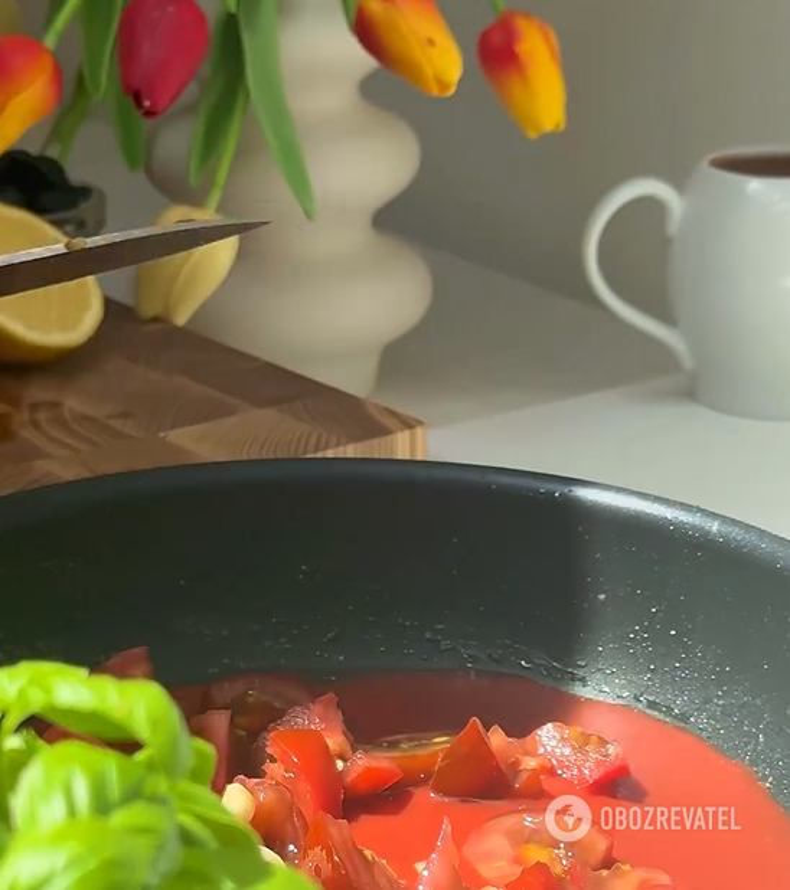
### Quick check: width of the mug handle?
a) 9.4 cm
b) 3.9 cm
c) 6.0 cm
b

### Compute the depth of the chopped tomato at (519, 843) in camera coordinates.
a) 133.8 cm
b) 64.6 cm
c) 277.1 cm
b

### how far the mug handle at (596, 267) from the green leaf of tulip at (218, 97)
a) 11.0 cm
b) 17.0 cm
b

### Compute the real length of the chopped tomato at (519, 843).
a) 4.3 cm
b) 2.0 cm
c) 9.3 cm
a

